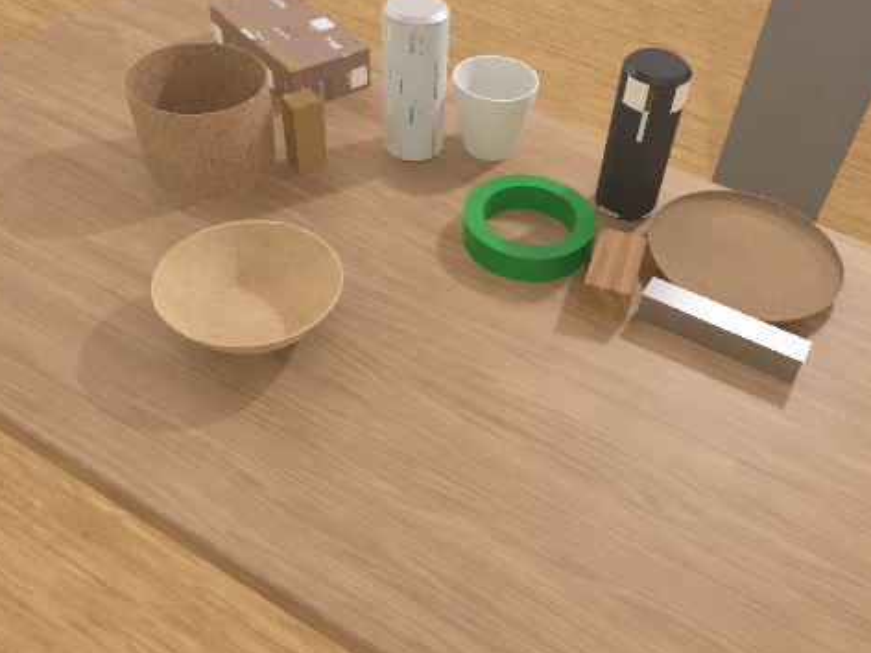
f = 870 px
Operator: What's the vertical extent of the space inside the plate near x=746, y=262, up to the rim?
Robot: 1.2 centimeters
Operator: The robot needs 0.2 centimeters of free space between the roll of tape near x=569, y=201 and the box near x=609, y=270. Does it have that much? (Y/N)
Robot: Y
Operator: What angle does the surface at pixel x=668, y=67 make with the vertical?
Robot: 90°
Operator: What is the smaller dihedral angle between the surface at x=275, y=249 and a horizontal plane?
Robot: 53°
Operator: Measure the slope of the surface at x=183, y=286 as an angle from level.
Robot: 52°
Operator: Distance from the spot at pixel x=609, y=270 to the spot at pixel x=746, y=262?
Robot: 13.4 centimeters
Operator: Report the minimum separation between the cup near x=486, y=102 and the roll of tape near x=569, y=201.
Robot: 4.7 centimeters
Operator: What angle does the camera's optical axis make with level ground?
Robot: 46°
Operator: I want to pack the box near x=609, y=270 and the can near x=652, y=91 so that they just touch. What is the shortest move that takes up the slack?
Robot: 4.7 centimeters
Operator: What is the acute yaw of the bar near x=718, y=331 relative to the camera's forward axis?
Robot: 60°
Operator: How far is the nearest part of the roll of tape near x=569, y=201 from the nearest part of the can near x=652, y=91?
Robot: 2.2 centimeters
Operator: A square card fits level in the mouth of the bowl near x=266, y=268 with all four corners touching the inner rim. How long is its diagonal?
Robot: 12.4 centimeters
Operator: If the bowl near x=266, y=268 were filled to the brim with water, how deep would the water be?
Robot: 3.6 centimeters
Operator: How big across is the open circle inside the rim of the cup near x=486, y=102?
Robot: 7.1 centimeters
